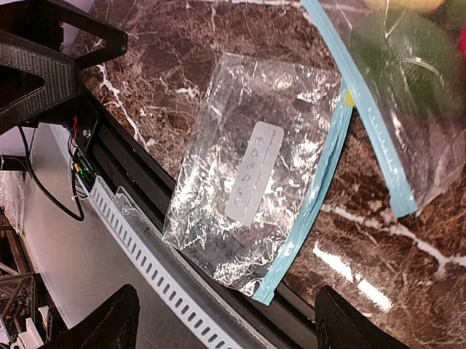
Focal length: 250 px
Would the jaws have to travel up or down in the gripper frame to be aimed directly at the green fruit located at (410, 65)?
up
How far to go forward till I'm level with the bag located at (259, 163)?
129 mm
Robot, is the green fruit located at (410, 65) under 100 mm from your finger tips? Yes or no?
no
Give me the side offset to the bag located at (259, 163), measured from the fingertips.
right 27 mm
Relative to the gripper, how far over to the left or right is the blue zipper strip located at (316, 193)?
right 68 mm
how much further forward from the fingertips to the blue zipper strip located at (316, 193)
96 mm
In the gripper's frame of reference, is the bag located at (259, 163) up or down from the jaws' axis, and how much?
up 6 mm
